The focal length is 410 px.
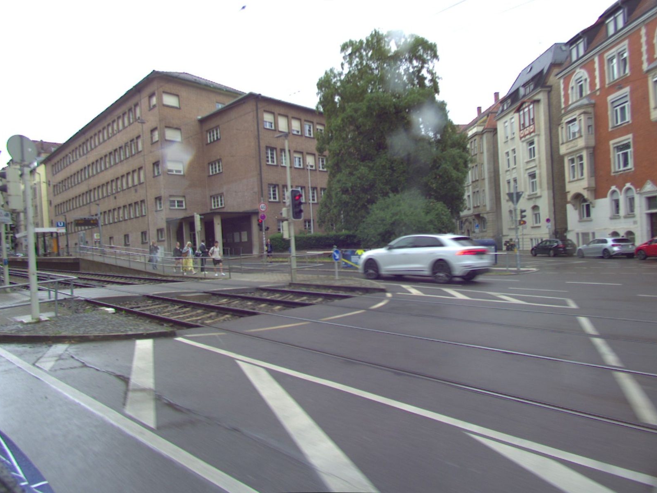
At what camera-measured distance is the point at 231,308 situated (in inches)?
394

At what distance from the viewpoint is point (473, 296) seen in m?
9.87

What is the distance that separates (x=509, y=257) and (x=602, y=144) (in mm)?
28654

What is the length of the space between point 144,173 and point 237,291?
34.8m

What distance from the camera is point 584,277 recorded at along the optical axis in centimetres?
1455

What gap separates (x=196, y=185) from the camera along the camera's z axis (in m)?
42.6

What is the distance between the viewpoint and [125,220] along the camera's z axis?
1865 inches

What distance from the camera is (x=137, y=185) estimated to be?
44.5 meters

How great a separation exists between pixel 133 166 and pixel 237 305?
132ft

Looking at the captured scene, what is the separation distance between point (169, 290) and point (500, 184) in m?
50.7

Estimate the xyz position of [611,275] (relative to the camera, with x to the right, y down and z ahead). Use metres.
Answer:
(10.15, 1.02, 14.64)

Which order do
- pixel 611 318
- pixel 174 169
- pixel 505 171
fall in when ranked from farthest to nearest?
pixel 505 171 → pixel 174 169 → pixel 611 318

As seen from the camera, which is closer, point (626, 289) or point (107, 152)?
point (626, 289)

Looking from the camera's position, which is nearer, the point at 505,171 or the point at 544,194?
the point at 544,194

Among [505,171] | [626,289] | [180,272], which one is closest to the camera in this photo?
[626,289]

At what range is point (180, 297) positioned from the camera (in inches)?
495

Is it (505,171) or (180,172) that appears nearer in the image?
(180,172)

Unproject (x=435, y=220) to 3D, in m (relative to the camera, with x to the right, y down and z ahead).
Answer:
(5.99, -1.44, 22.91)

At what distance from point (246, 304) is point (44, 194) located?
8561 centimetres

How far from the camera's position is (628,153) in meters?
33.9

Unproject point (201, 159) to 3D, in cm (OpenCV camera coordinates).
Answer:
(-1336, -893, 4325)

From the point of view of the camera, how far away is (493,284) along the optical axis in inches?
483

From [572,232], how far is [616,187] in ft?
21.4
